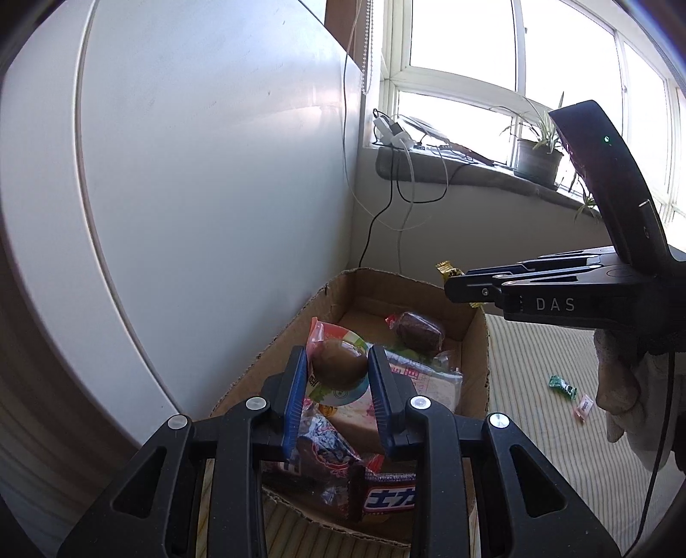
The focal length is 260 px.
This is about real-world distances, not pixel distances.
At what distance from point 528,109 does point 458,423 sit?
1578mm

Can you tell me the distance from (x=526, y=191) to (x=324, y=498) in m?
0.725

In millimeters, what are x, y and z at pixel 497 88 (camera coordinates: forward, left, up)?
(877, -813, 1005)

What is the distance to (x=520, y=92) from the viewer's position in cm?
84.3

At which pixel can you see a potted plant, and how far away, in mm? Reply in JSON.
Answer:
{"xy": [538, 159], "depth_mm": 488}

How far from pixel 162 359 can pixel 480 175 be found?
2.242 ft

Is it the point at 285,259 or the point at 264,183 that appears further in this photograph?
the point at 285,259

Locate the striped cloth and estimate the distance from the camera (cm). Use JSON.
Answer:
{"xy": [536, 378], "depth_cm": 24.3}

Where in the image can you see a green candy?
[563,386]

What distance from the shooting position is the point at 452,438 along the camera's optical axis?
0.061 metres

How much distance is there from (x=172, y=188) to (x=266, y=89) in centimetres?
12.8

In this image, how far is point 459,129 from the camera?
1.077 meters

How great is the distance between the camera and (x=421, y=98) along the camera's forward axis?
105.0cm

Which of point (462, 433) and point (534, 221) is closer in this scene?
point (462, 433)

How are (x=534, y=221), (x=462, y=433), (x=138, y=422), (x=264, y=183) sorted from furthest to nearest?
(x=534, y=221), (x=264, y=183), (x=138, y=422), (x=462, y=433)

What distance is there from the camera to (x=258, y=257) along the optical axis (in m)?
0.236

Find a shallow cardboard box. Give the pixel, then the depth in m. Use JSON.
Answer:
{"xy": [478, 365], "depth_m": 0.210}

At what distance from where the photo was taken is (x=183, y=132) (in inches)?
4.31

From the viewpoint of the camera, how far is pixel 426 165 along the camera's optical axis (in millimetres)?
556

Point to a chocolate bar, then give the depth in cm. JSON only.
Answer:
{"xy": [386, 498], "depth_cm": 11.8}

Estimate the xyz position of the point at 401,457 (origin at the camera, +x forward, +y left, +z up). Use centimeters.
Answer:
(6.8, -2.0, -5.3)

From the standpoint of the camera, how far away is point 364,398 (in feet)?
0.612

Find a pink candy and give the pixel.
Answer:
[584,406]
